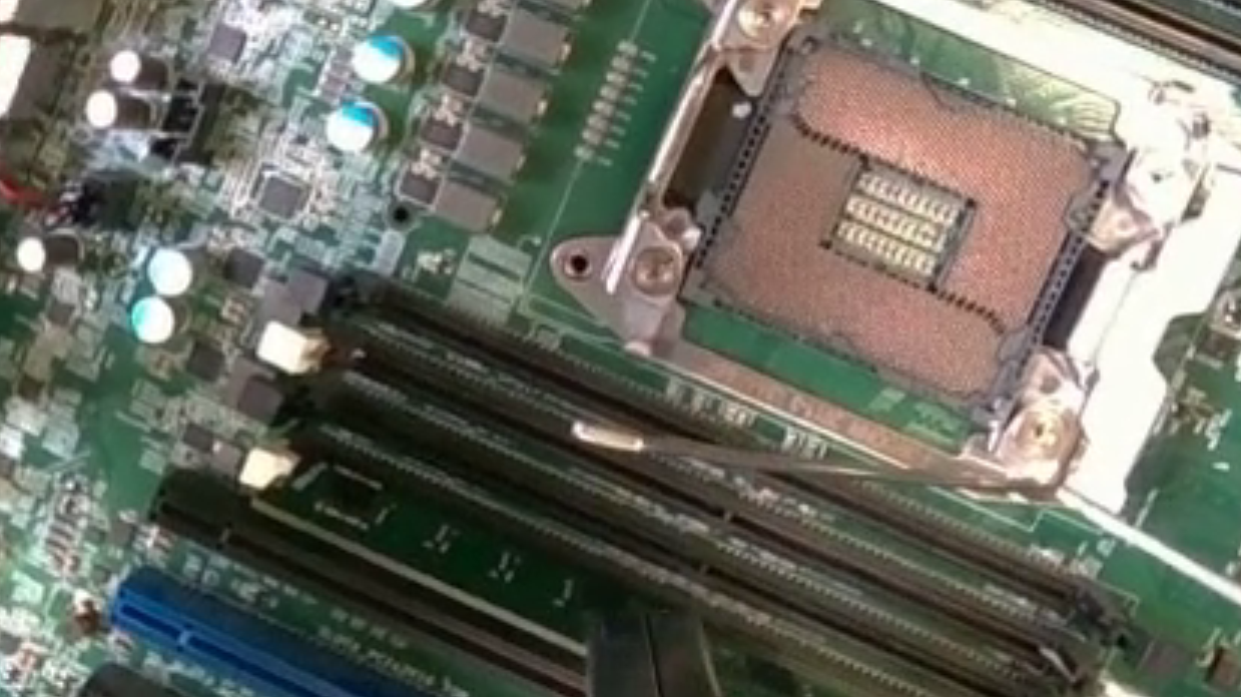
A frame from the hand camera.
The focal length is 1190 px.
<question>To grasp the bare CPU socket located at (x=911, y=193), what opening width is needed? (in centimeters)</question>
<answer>Around 5.9 cm</answer>
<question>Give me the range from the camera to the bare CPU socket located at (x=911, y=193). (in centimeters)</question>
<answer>Around 20.2 cm</answer>
